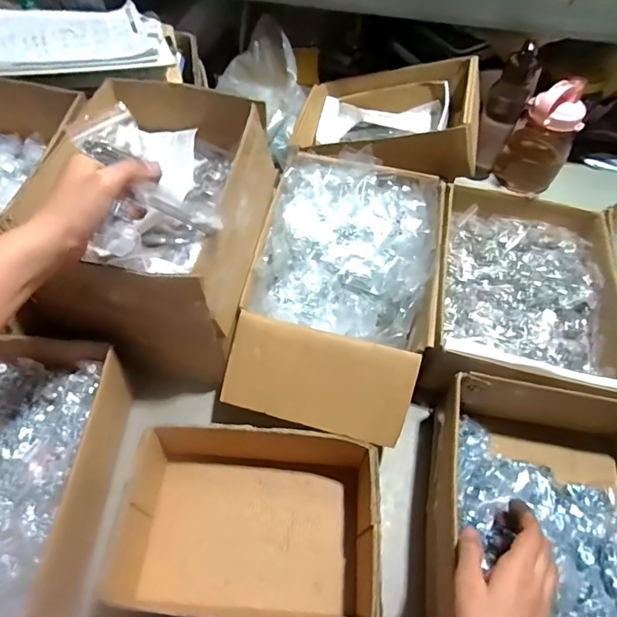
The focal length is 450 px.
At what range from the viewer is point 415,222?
66.1cm

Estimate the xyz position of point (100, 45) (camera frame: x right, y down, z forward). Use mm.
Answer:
(-324, -410, 699)

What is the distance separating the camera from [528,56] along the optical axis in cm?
73.3

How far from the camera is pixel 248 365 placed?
1.836 feet

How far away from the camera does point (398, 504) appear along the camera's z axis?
22.45 inches

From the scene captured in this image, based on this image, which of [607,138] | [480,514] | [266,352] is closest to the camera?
[480,514]

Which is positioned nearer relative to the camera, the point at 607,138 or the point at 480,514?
the point at 480,514

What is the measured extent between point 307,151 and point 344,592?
0.619 meters

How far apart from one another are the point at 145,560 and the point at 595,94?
3.625ft

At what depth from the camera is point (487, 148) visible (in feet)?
2.833

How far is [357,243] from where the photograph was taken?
26.45 inches

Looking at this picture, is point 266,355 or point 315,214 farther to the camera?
point 315,214

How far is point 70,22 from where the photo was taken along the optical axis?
0.736 metres

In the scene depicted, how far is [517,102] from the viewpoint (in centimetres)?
78.9

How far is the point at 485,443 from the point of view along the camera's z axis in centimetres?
59.2

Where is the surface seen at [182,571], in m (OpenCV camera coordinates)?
(-0.134, 0.280, 0.477)

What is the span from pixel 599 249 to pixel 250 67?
68.6 cm

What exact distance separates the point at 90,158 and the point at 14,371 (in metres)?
0.313

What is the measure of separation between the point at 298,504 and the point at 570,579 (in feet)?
0.948

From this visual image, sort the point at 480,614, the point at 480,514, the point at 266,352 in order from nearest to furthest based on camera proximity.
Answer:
the point at 480,614
the point at 480,514
the point at 266,352

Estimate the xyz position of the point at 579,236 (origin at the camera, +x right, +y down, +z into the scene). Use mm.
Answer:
(431, -114, 715)

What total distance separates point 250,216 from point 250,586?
16.99 inches

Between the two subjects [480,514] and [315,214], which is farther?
[315,214]
